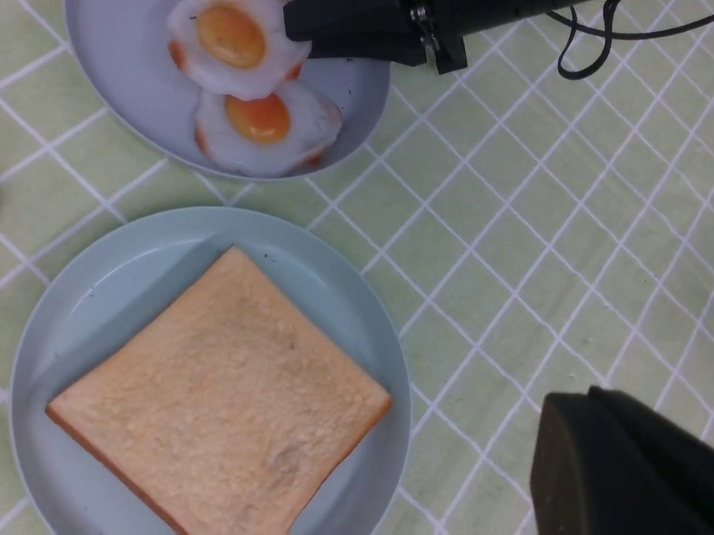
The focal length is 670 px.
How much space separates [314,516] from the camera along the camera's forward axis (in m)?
0.321

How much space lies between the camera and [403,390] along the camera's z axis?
1.141ft

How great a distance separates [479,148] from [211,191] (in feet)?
0.613

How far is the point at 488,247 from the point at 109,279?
0.748 ft

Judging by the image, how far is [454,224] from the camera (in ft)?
1.378

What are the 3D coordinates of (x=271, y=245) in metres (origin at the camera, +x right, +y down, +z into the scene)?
(-0.046, -0.012, 0.355)

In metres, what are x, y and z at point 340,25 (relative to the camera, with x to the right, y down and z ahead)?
(-0.010, -0.137, 0.384)

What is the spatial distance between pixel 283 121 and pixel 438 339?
15.3 centimetres

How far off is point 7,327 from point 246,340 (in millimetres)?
107

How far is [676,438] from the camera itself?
4.01 inches

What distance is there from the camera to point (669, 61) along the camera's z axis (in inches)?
22.44

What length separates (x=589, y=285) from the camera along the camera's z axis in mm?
448

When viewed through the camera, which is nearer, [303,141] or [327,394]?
[327,394]

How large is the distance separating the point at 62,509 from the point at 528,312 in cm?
28.0

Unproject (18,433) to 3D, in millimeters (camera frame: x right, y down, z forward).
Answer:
(-138, 68, 269)

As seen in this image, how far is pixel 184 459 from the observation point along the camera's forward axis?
0.938ft

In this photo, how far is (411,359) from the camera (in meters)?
0.375

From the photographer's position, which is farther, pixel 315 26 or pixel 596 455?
pixel 315 26

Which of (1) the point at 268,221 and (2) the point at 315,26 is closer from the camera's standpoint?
(1) the point at 268,221

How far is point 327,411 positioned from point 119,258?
0.125 metres

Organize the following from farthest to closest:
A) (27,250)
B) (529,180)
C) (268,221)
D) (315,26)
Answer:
1. (529,180)
2. (315,26)
3. (268,221)
4. (27,250)

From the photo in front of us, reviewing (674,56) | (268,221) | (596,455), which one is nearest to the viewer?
(596,455)

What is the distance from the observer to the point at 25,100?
13.22 inches
